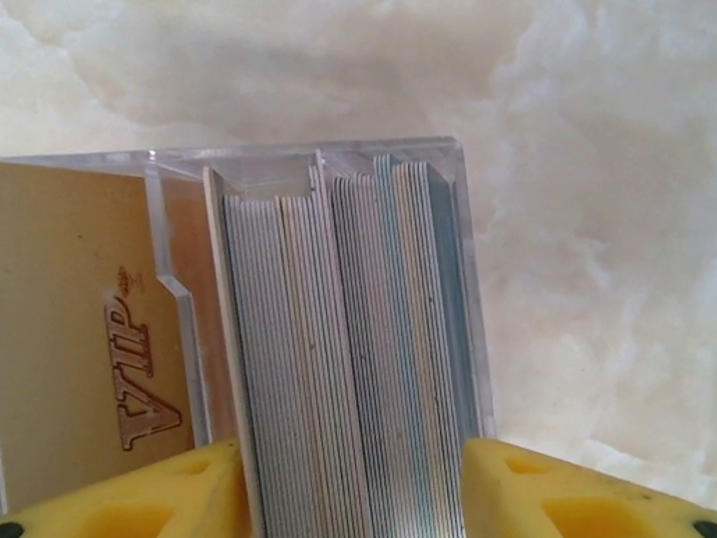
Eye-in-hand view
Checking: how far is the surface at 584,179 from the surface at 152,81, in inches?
5.4 in
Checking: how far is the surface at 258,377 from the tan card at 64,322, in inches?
1.2 in
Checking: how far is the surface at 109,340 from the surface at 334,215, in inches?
1.7 in
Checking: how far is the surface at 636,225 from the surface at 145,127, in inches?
6.3 in
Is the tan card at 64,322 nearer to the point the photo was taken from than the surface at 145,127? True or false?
true
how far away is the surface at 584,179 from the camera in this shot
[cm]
18.0 cm
